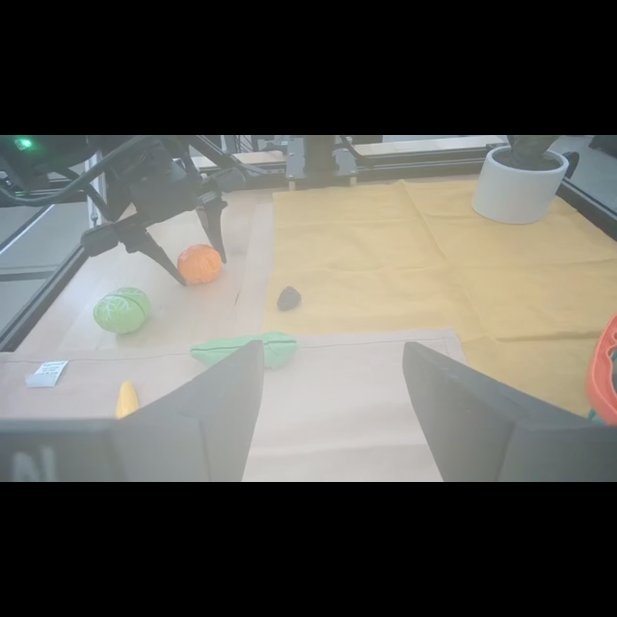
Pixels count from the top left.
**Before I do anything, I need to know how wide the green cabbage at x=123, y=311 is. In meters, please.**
0.052 m

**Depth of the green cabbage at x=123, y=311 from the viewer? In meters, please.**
0.311 m

